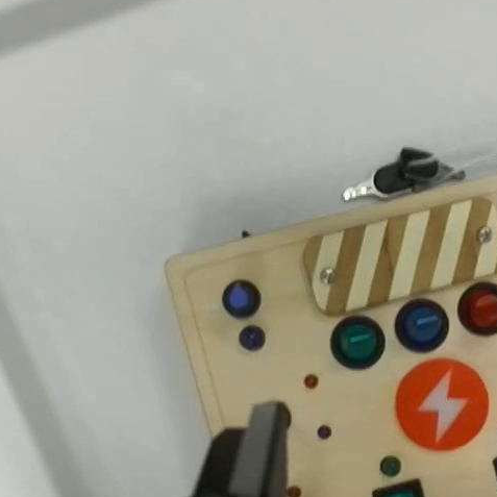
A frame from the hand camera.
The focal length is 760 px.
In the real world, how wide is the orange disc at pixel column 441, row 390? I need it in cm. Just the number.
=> 3.8
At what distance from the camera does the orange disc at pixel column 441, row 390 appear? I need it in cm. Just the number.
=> 31.3
